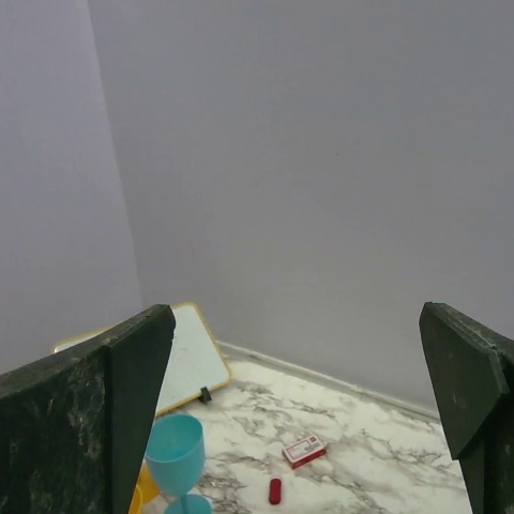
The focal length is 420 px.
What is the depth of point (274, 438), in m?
0.784
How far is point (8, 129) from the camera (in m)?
0.775
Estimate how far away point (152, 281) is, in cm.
111.6
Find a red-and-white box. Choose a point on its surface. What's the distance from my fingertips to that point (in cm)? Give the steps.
Where the fingertips would meet: at (296, 310), depth ≈ 14.9 cm
Red-and-white box: at (310, 449), depth ≈ 74.5 cm
Ahead = object depth - fingertip depth = 74.5 - 14.9 = 59.6 cm
Right of the fingertips ≈ -0.3 cm
Down from the fingertips ≈ 31.9 cm
Straight-line distance = sqrt(ahead^2 + right^2 + down^2) = sqrt(59.6^2 + (-0.3)^2 + 31.9^2) = 67.6 cm
